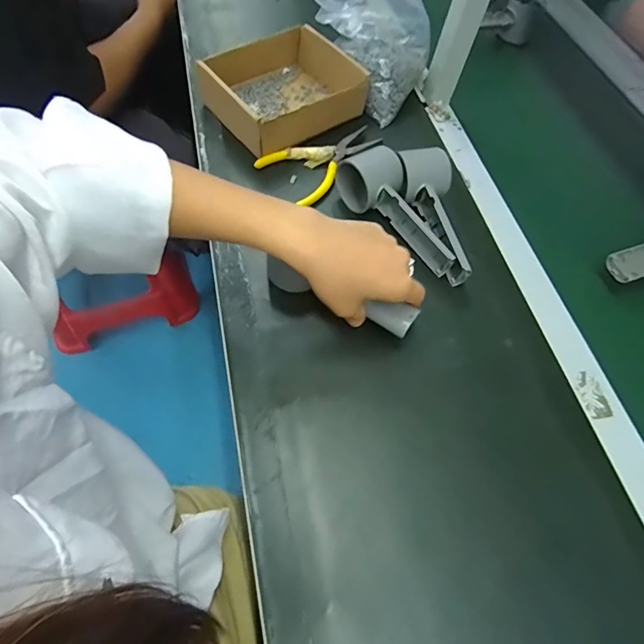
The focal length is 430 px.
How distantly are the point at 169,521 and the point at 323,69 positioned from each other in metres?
0.590

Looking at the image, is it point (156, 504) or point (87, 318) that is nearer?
point (156, 504)

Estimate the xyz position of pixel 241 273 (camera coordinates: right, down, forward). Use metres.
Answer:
(-0.080, -0.048, 0.425)

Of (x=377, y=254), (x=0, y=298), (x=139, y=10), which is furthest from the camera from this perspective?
(x=139, y=10)

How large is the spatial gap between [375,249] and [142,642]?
0.258 metres

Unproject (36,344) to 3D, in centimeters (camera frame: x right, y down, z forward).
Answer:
(-15.2, 1.2, 22.7)

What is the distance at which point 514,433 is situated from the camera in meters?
0.385

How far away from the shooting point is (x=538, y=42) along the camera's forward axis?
69.3 cm

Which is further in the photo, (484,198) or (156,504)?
(484,198)

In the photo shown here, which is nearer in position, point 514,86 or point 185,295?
point 514,86

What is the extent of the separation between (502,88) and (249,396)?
2.360ft

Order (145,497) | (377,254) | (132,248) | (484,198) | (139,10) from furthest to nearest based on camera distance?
1. (139,10)
2. (484,198)
3. (145,497)
4. (377,254)
5. (132,248)

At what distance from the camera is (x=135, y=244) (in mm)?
283

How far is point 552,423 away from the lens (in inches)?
14.91

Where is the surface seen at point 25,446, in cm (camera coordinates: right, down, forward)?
(-14.0, 5.9, 20.1)

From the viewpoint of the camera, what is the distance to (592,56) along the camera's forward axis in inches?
26.48

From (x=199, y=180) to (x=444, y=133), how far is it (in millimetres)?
395

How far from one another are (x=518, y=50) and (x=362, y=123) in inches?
14.99

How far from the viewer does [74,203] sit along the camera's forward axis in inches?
10.38

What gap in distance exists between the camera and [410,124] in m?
0.557

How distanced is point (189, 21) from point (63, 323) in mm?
806

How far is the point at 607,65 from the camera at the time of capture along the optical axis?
0.670 meters

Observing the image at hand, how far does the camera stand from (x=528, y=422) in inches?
15.13
